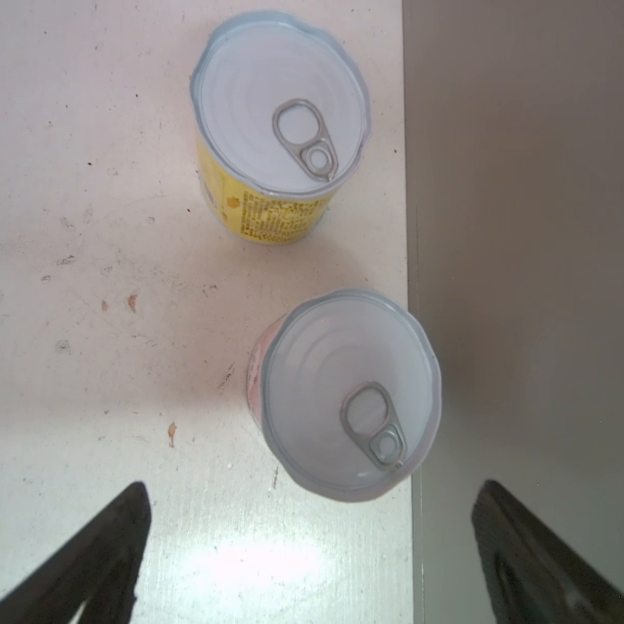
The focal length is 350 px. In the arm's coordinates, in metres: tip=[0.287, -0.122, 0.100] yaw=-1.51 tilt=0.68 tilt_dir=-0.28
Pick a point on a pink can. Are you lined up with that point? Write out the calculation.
Pink can: pixel (347, 394)
Going straight down, the gripper lands at: (284, 475)
Error right in the picture ~ 0.025 m
Error up in the picture ~ 0.026 m
Picture right, in the arm's axes = (cos(yaw), sin(yaw)) = (cos(-1.51), sin(-1.51)) = (0.061, -0.998)
Picture up, in the arm's axes = (-sin(yaw), cos(yaw)) = (0.998, 0.061)
Move = error right * picture right + error up * picture up = 0.025 * (0.061, -0.998) + 0.026 * (0.998, 0.061) = (0.027, -0.023) m
Target = tip + move = (0.287, -0.122) + (0.027, -0.023) = (0.314, -0.145) m
Length of the move = sqrt(0.027**2 + (-0.023)**2) = 0.035 m
Lined up (within 0.02 m)? 0.035 >= 0.02, so no
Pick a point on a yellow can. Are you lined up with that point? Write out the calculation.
Yellow can: pixel (282, 124)
Going straight down, the gripper lands at: (284, 475)
Error right in the picture ~ -0.002 m
Error up in the picture ~ 0.125 m
Picture right, in the arm's axes = (cos(yaw), sin(yaw)) = (cos(-1.51), sin(-1.51)) = (0.061, -0.998)
Picture up, in the arm's axes = (-sin(yaw), cos(yaw)) = (0.998, 0.061)
Move = error right * picture right + error up * picture up = -0.002 * (0.061, -0.998) + 0.125 * (0.998, 0.061) = (0.125, 0.010) m
Target = tip + move = (0.287, -0.122) + (0.125, 0.010) = (0.412, -0.112) m
Length of the move = sqrt(0.125**2 + 0.010**2) = 0.125 m
Lined up (within 0.02 m)? 0.125 >= 0.02, so no
